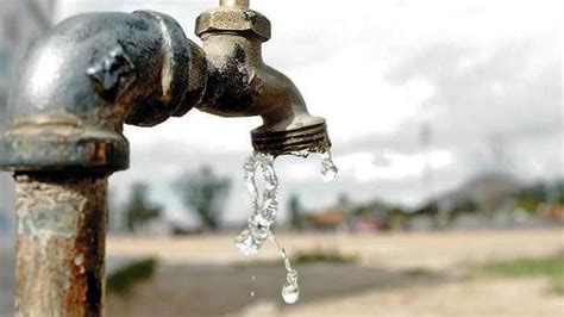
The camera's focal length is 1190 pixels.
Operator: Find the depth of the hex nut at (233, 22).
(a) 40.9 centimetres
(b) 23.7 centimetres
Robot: a
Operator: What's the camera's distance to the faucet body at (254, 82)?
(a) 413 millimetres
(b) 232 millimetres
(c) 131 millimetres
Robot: a
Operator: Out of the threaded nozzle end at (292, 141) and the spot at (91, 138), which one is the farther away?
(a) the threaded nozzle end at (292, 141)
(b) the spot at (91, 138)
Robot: a
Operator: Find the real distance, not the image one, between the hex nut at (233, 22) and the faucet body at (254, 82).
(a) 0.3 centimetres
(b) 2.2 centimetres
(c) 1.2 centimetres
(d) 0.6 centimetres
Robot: b
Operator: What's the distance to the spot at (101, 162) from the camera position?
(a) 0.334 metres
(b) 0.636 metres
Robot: a
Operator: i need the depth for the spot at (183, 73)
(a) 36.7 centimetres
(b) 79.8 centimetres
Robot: a
